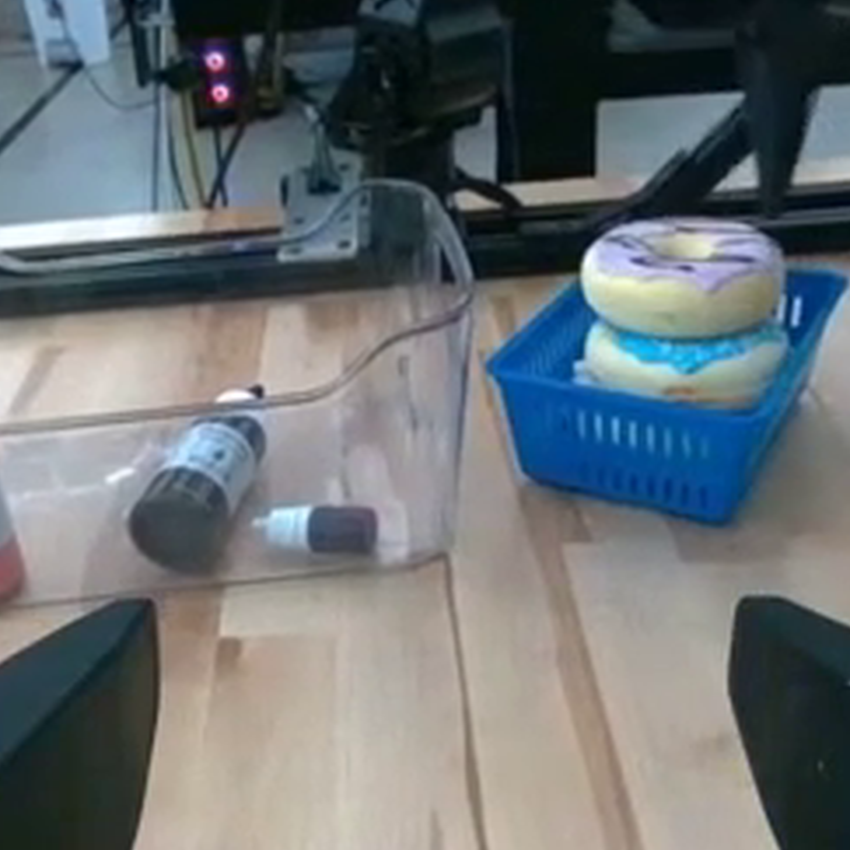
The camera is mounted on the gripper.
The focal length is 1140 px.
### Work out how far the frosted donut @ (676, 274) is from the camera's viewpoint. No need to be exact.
roughly 44 centimetres

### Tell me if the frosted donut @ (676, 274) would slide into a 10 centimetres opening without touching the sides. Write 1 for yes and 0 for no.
1

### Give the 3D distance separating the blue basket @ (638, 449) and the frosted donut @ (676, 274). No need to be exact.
roughly 7 centimetres

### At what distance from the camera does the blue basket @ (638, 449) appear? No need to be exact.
roughly 45 centimetres

